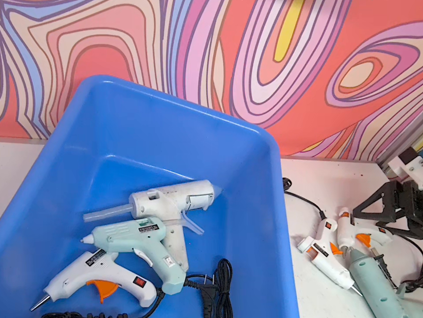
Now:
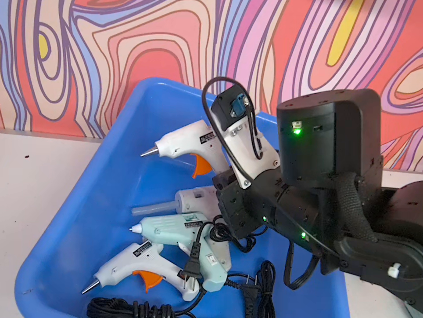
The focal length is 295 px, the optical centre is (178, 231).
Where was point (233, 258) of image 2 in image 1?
[190, 259]
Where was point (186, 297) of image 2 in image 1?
[143, 303]
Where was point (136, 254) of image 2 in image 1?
[89, 263]
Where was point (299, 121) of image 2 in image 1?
moved
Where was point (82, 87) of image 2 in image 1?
[22, 85]
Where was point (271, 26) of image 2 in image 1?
[218, 21]
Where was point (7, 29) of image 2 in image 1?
out of view
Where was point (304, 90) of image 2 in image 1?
[254, 86]
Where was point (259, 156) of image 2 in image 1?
moved
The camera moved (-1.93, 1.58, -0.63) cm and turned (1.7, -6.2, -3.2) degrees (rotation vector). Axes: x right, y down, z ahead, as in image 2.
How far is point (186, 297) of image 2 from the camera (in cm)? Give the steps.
Match in image 1: (143, 303)
Lens distortion: small, but non-square pixels can throw off triangulation
Depth by eye ≈ 38.5 cm
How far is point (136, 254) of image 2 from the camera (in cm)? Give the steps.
Match in image 1: (89, 263)
Lens distortion: small
With the camera's turn undone = (89, 263) rotated by (-1.7, 6.2, 3.2) degrees = (121, 267)
Disparity in x = 121 - 136 = -15 px
Pixels from centre = 121 - 178 = -57 px
Depth = (focal length * move right - pixels from centre * move ahead) / disparity = (295 * (-1.93) - (-57) * (-0.63)) / (-15) = (-569.35 - 35.91) / (-15) = -605.26 / (-15) = 40.4 cm
